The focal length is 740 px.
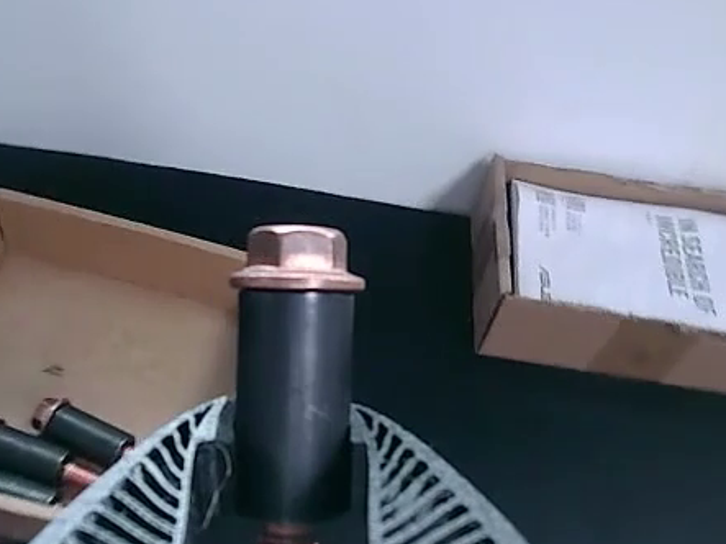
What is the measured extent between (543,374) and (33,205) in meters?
0.286

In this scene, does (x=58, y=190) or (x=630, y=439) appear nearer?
(x=630, y=439)

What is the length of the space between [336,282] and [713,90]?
0.353 metres

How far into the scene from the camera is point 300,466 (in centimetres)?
12.0

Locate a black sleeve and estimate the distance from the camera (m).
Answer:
[289, 389], 0.119 m

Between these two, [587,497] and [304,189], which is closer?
[587,497]

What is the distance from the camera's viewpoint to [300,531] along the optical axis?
0.396 feet

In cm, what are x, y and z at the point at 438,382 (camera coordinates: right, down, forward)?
(3.9, 5.8, 39.1)

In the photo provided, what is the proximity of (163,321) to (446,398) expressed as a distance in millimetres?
156

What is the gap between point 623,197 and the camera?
17.28 inches

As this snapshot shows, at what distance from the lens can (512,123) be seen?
42.7 centimetres

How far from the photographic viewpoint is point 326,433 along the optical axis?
121mm

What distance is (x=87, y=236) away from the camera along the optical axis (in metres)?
0.402

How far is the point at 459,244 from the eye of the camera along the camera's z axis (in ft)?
1.520

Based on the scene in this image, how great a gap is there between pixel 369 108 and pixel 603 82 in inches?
4.91

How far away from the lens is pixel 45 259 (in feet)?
1.349

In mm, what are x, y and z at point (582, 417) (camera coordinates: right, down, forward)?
(111, 74, 386)
